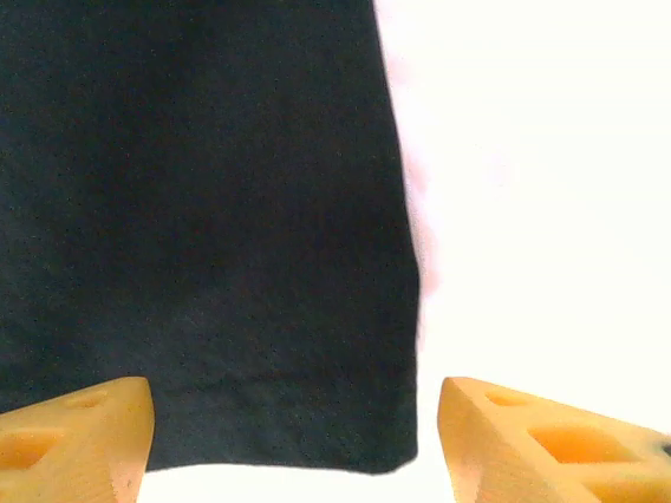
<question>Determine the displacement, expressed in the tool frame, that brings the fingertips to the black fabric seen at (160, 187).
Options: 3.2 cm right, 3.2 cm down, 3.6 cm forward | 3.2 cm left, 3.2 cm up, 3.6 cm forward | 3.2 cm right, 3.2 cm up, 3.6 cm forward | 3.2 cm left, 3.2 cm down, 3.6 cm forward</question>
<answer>3.2 cm left, 3.2 cm up, 3.6 cm forward</answer>
